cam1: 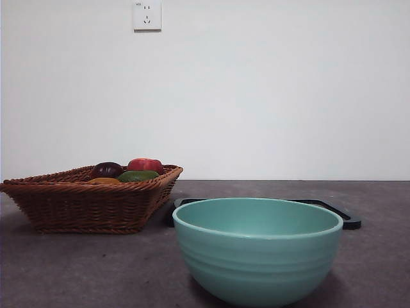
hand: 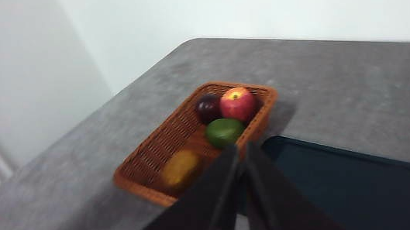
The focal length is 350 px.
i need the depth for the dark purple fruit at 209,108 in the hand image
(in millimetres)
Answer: 673
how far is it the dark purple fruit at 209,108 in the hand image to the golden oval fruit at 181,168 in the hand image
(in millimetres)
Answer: 144
